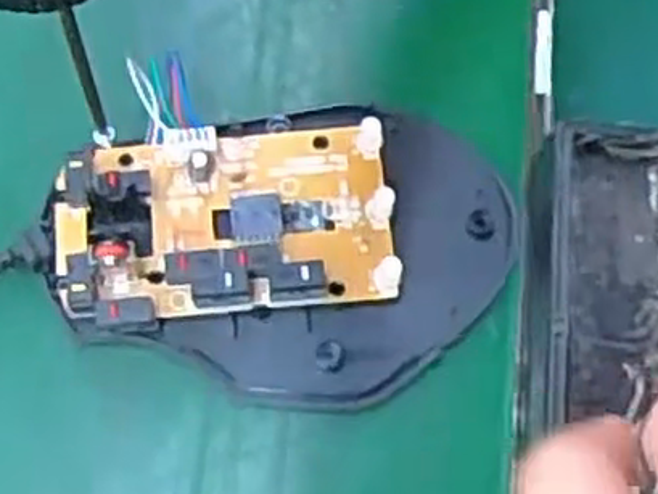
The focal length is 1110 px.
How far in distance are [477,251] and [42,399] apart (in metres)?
0.11

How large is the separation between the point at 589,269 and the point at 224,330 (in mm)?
86

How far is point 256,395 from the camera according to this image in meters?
0.26

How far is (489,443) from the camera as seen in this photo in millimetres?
266

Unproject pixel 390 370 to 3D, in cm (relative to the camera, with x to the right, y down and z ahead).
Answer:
(1.4, 2.9, 25.6)

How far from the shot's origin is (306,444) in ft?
0.83

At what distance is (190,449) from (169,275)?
41 mm

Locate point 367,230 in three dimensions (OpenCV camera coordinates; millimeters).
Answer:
(9, -4, 264)

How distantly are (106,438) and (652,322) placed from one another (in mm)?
127

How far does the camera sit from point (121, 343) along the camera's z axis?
260 mm

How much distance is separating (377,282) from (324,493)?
50 millimetres

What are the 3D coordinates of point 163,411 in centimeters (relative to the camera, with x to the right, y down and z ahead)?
(-3.9, 3.8, 25.6)

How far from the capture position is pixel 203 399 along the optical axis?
10.10 inches

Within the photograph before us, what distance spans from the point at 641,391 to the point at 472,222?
55 millimetres

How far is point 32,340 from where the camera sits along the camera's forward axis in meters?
0.26

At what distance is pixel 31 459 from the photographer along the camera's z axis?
0.25 meters

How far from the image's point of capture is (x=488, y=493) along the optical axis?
265mm

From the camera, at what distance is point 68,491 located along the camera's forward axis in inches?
9.83
